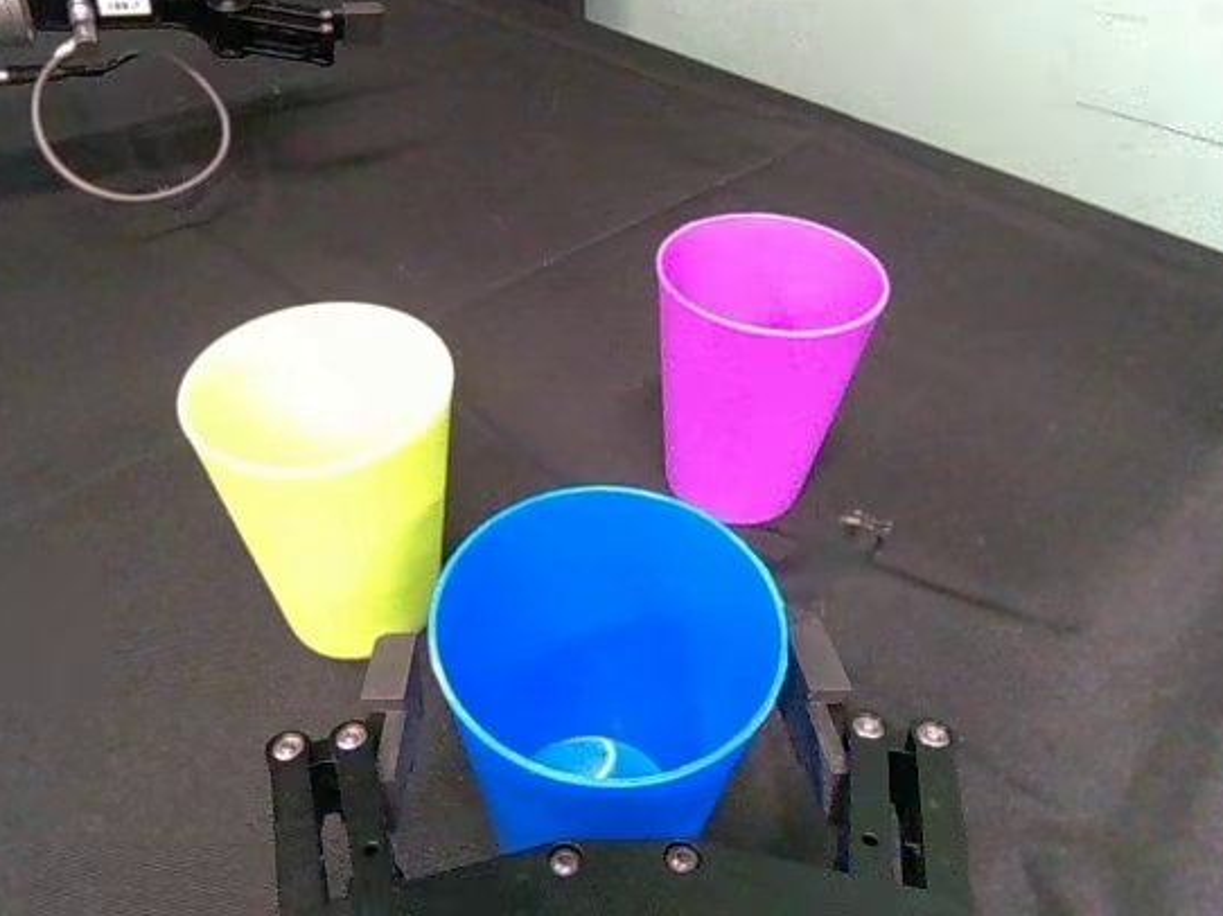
[request] Give me the longest visible dimension of the purple cup located at (x=772, y=301). Measure in centimeters. Just the number.
[reply] 9.3
[request] need width of the purple cup located at (x=772, y=301)
Measure in centimeters. Just the number.
[reply] 5.2
[request] Find the real distance, not the image one, between the purple cup located at (x=772, y=301) and the yellow-green cup located at (x=317, y=407). Measure in centimeters. Just the number.
[reply] 14.6
